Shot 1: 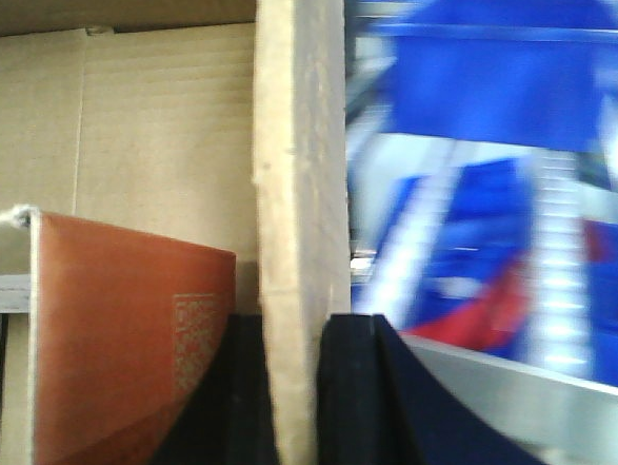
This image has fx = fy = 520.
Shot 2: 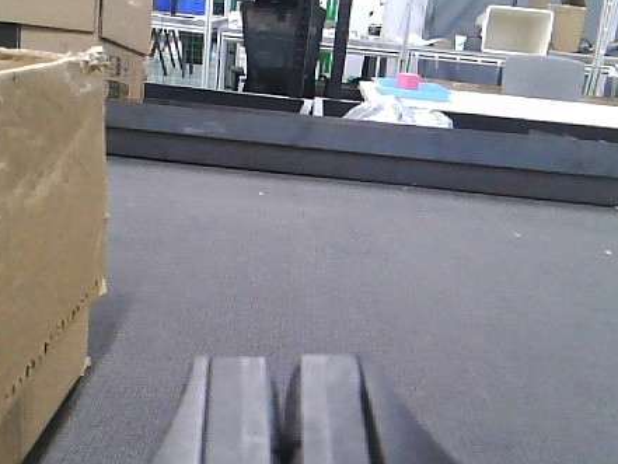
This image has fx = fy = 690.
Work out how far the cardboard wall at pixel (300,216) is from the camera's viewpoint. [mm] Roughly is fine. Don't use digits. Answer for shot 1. Eighty-five millimetres
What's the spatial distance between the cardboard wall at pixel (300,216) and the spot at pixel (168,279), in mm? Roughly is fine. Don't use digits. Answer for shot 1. Eighty-eight millimetres
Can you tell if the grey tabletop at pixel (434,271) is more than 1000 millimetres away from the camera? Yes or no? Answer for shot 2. No
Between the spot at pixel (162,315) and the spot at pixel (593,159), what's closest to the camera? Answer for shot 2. The spot at pixel (162,315)
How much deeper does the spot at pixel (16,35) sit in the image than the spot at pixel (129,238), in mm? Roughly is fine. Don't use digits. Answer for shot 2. Two hundred twenty-three millimetres
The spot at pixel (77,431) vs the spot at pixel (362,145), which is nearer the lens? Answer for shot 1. The spot at pixel (77,431)
